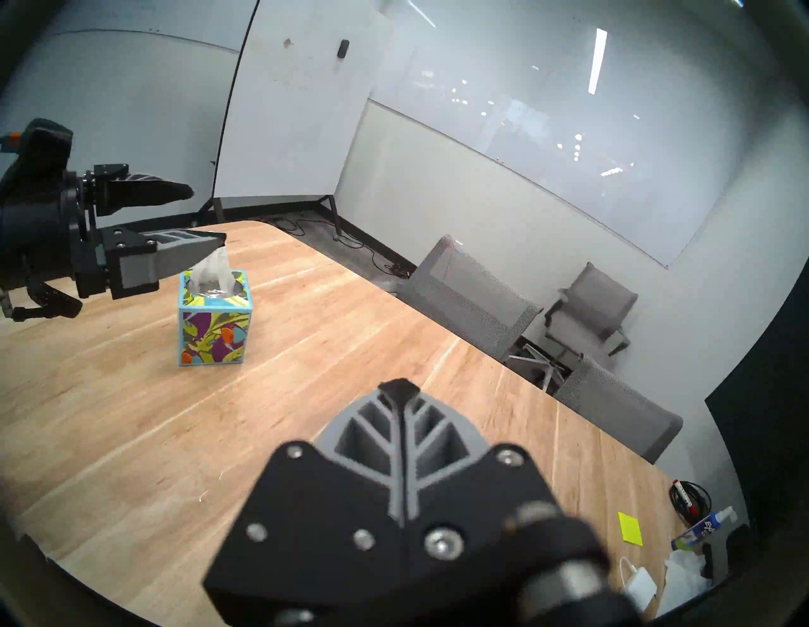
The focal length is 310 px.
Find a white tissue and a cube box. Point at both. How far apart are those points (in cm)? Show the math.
White tissue: pixel (214, 270), depth ~ 46.8 cm
Cube box: pixel (214, 329), depth ~ 47.0 cm
Gap across the image ~ 9.5 cm
Depth gap = 47.0 - 46.8 = 0.2 cm
Straight-line distance = sqrt(gap across the image**2 + depth gap**2) = sqrt(9.5**2 + 0.2**2) = 9.5 cm
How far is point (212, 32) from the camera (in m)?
1.359
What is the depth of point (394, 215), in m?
2.715
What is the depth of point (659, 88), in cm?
157.1
